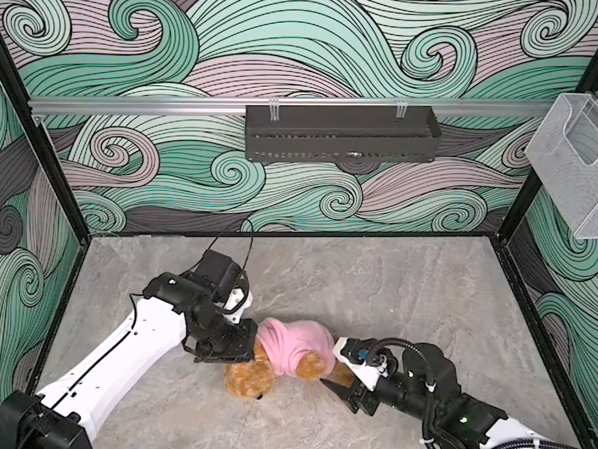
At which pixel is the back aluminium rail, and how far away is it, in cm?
(35, 105), 96.3 cm
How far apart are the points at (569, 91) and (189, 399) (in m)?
1.042
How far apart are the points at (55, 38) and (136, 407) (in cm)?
75.6
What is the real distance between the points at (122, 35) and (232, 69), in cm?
22.3
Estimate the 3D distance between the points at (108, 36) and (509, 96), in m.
0.850
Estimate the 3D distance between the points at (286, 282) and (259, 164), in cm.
30.4
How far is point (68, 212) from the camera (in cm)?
118.1
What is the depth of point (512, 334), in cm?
103.3
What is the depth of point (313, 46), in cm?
88.4
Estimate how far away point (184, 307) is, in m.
0.556
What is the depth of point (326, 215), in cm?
124.2
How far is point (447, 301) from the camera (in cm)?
109.1
